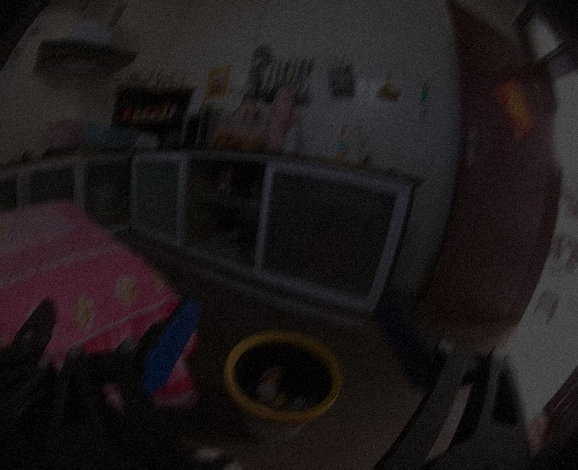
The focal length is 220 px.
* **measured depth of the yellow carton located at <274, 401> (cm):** 48
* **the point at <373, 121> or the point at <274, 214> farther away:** point at <373, 121>
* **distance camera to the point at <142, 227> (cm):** 141
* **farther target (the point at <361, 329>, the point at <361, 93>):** point at <361, 93>
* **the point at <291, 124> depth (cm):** 117
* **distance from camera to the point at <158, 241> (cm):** 135
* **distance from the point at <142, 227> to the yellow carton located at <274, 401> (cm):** 149
